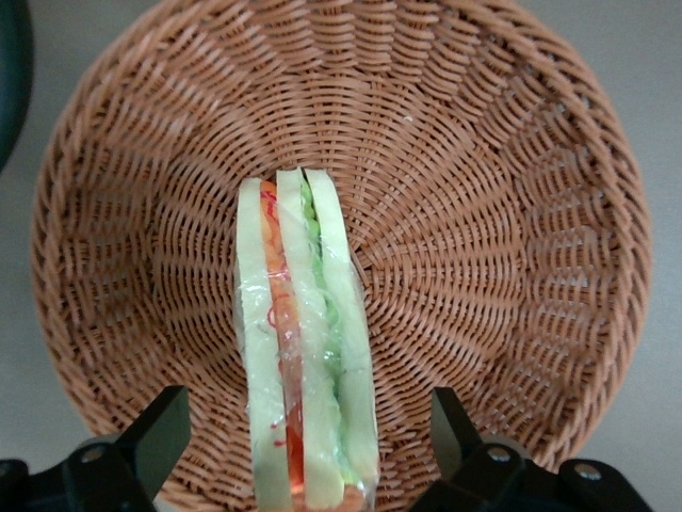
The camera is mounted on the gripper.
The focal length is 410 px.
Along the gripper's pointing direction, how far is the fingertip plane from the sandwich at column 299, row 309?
0.009 metres
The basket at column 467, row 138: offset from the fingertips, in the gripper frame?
Right by 0.079 metres, up by 0.107 metres, forward by 0.076 metres
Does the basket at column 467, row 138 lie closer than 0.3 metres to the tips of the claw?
Yes
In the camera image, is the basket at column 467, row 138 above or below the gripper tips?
Above
